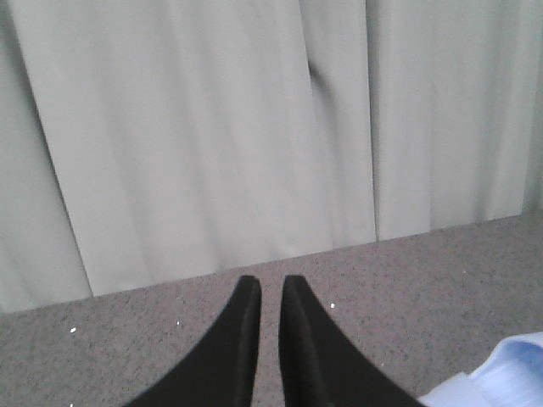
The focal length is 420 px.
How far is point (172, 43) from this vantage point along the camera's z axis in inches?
19.51

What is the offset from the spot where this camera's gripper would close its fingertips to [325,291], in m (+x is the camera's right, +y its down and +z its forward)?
(0.074, 0.111, 0.461)

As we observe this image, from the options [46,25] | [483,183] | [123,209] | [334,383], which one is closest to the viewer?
[334,383]

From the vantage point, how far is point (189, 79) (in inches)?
20.33

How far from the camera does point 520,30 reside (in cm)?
57.9

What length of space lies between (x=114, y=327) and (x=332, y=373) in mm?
546

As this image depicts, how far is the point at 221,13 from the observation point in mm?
494

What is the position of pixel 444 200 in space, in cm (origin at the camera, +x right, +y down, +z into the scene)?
(27.9, 2.2, 68.1)

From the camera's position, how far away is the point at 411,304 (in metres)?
0.542

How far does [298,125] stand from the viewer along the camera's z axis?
1.846 ft

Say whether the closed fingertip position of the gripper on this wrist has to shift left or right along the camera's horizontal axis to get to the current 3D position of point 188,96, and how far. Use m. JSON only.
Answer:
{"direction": "left", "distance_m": 0.104}

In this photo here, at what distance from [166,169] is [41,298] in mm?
258

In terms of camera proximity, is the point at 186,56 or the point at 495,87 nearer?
the point at 186,56

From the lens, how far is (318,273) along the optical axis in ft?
2.008

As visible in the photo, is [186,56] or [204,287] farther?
[204,287]

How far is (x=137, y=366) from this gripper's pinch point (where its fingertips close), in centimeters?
44.1

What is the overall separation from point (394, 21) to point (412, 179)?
0.229 m

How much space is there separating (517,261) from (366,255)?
0.690 feet

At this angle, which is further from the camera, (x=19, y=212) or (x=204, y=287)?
(x=204, y=287)

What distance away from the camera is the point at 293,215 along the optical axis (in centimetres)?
62.1

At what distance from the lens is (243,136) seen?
0.558 meters

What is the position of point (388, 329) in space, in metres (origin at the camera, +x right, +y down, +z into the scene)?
(0.140, 0.172, 0.508)

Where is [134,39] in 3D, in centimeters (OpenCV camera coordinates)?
(-15.7, -16.9, 48.2)

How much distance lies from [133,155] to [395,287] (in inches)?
15.30

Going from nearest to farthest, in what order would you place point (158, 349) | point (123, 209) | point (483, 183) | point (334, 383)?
1. point (334, 383)
2. point (158, 349)
3. point (123, 209)
4. point (483, 183)

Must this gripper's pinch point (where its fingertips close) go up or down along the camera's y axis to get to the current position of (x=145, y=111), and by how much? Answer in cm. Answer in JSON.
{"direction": "up", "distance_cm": 12.5}

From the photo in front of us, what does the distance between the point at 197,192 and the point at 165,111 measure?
0.391 feet
